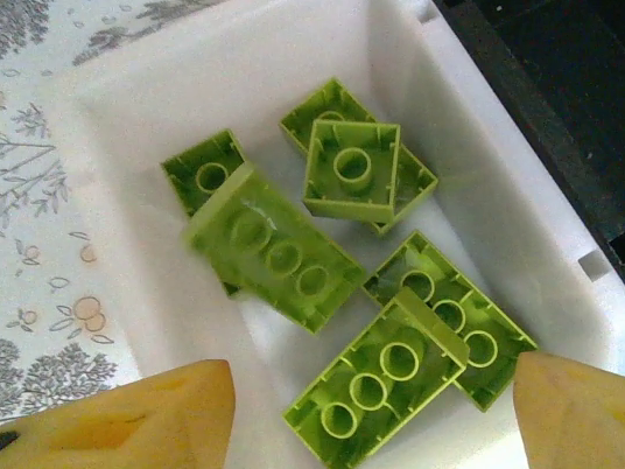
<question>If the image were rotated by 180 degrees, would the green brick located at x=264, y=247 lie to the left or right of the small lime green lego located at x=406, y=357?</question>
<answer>Right.</answer>
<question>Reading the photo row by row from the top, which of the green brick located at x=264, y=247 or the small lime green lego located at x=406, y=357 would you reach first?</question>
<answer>The green brick.</answer>
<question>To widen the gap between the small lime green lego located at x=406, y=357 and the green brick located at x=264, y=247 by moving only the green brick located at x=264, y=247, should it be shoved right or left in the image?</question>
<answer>Left.</answer>
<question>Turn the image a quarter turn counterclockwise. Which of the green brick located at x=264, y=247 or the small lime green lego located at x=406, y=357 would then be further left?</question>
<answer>The green brick.</answer>
